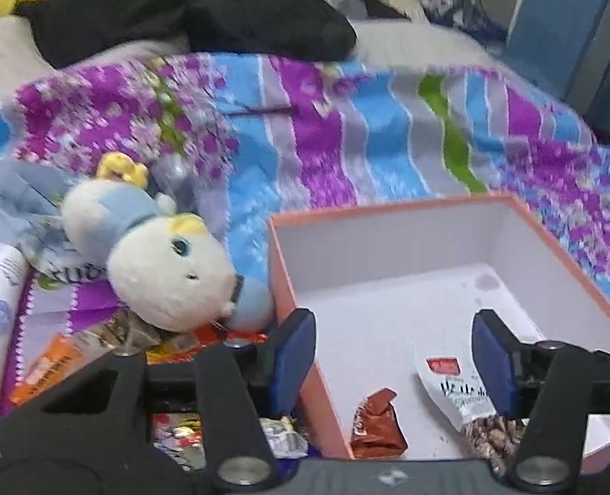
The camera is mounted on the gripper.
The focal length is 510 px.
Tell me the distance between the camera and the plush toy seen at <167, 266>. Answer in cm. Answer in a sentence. I'd estimate 47.6 cm.
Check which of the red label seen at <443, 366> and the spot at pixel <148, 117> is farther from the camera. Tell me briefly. The spot at pixel <148, 117>, by depth.
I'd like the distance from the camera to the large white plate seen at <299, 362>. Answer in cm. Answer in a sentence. I don't see the large white plate anywhere in the frame.
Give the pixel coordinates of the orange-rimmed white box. <396, 266>
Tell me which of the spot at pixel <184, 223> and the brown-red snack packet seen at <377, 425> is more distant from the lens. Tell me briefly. The spot at pixel <184, 223>, I'd say.
